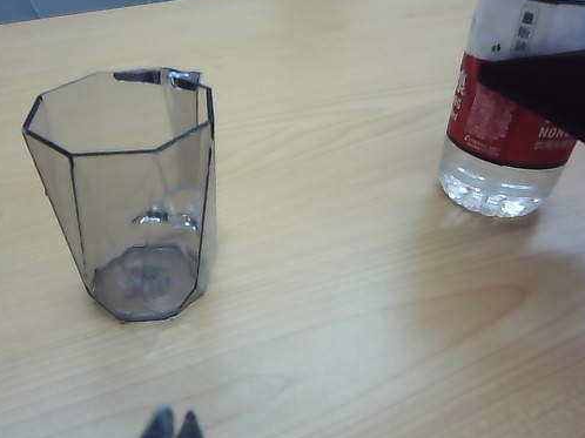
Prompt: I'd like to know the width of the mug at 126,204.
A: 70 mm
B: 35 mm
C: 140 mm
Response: A

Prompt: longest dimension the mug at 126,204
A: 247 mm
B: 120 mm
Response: B

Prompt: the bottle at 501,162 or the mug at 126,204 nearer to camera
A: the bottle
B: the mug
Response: B

